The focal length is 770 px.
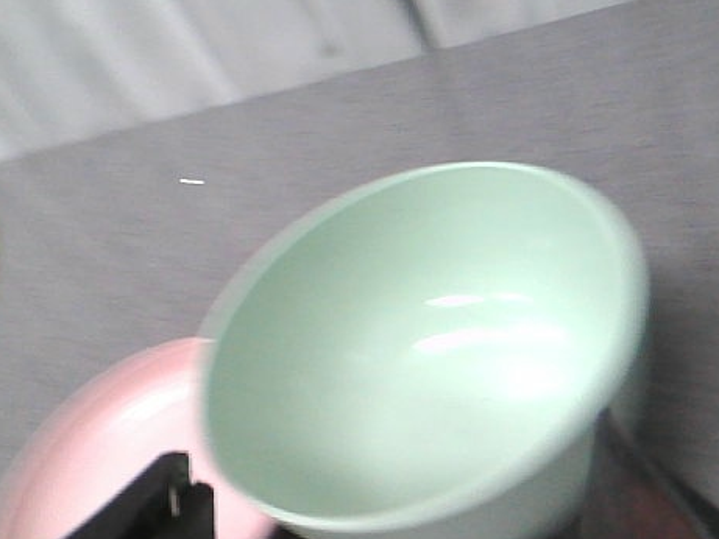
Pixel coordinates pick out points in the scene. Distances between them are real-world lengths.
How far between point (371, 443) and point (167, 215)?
39.0 centimetres

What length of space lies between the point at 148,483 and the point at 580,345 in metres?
0.290

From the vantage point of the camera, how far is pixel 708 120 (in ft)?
1.600

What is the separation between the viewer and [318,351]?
40.3cm

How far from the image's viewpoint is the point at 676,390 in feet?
1.161

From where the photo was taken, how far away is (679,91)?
52.4 cm

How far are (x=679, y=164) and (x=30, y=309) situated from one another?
0.537 m

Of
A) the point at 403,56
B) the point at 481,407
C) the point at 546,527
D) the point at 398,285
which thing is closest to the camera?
the point at 546,527

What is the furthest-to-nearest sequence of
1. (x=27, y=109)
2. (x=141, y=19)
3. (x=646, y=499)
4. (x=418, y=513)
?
(x=27, y=109), (x=141, y=19), (x=418, y=513), (x=646, y=499)

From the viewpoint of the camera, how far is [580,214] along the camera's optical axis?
33.0 cm

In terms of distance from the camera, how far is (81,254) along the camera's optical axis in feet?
2.351

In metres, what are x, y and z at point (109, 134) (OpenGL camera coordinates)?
(-0.291, 0.157, -0.914)

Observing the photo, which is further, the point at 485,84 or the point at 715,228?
the point at 485,84

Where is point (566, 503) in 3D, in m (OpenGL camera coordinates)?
(0.075, -0.085, -0.276)

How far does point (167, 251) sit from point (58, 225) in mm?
194

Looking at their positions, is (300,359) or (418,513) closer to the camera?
(418,513)

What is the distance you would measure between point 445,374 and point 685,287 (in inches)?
5.21

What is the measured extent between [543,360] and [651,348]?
0.054 m

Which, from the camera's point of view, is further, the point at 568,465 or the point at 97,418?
the point at 97,418

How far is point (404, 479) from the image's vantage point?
0.363m

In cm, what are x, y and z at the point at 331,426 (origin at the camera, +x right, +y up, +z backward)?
(-1.4, -7.9, -38.4)

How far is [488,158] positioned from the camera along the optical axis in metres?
0.561

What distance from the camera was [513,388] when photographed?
37.7cm
